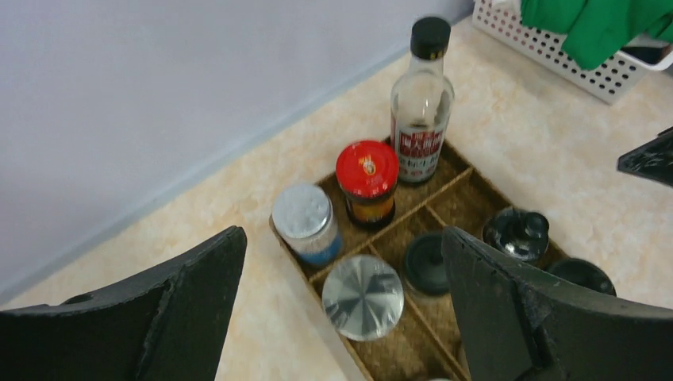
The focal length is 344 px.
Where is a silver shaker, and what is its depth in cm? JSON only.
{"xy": [305, 222], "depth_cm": 32.6}
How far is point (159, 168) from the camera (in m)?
0.505
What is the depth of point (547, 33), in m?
0.516
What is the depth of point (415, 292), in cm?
34.2
